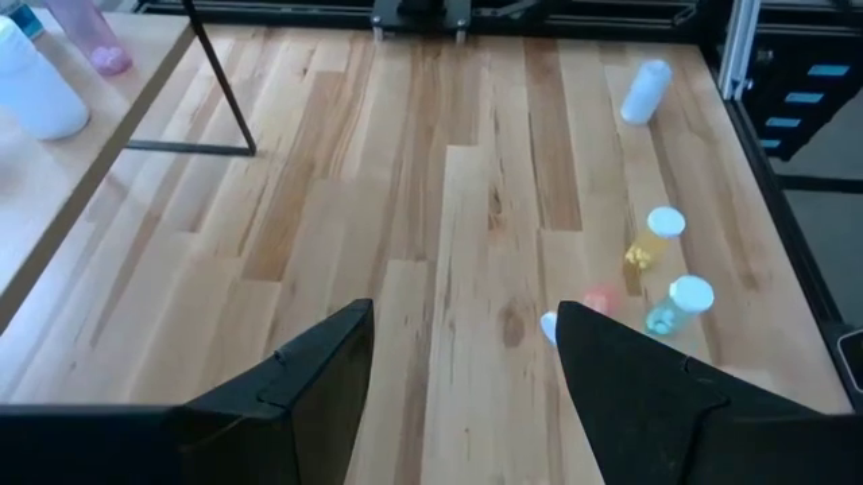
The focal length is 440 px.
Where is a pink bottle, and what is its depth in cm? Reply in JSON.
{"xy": [97, 45], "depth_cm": 28.8}
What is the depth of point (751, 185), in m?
0.435
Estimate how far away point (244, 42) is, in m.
0.563
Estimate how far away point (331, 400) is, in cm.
7.3
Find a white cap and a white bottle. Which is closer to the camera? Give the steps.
White cap: at (691, 290), depth ≈ 30.5 cm
White bottle: at (651, 81), depth ≈ 43.9 cm
Comparison: 30.5 < 43.9
Closer: white cap
